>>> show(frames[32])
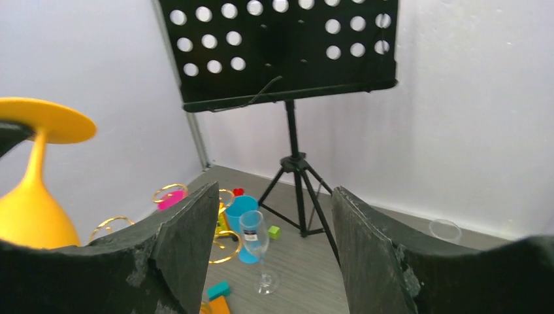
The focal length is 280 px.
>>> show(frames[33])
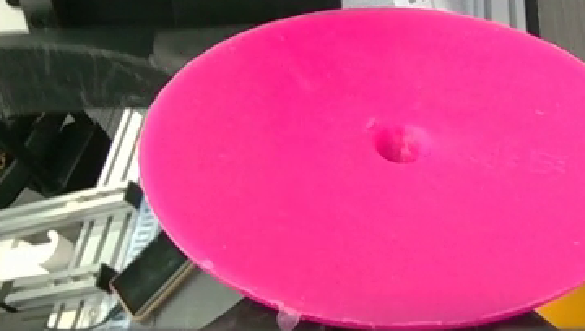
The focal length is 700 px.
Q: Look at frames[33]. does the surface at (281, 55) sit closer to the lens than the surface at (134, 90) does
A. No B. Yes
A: B.
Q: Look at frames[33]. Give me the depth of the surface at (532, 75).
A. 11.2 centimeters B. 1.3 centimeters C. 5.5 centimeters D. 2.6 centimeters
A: A.
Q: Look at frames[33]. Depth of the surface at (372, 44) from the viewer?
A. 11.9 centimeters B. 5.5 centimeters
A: A.
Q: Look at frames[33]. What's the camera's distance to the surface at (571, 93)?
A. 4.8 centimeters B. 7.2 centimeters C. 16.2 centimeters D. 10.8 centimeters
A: D.
